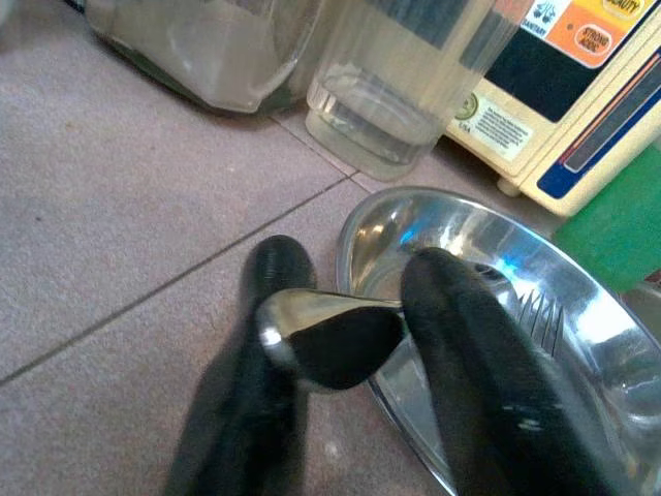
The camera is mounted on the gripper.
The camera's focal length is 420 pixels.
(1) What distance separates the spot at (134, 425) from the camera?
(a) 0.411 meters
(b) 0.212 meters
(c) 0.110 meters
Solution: c
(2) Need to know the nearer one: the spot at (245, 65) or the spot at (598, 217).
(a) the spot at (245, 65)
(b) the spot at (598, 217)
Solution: a
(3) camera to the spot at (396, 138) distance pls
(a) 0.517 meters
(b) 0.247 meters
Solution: b
